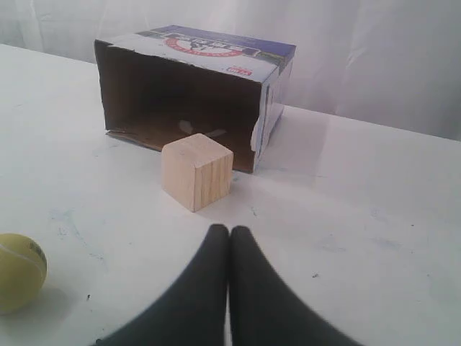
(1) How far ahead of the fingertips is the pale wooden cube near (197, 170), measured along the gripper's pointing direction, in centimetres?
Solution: 25.0 centimetres along the approach axis.
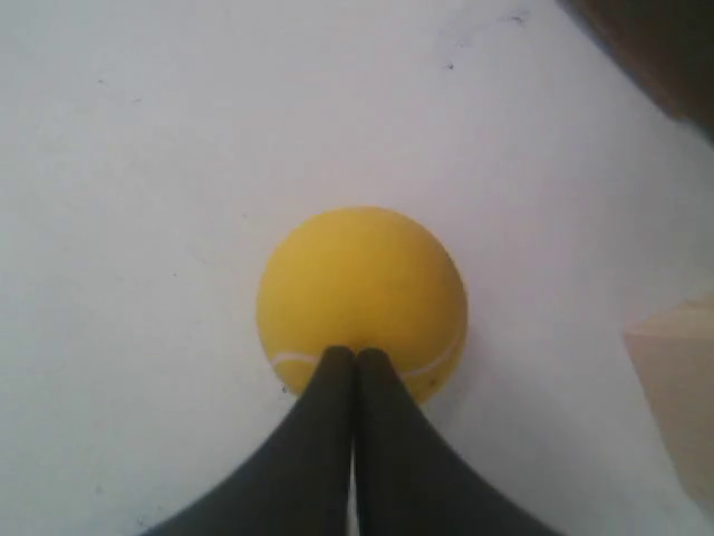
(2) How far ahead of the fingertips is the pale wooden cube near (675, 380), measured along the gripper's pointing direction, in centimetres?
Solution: 4.9 centimetres along the approach axis.
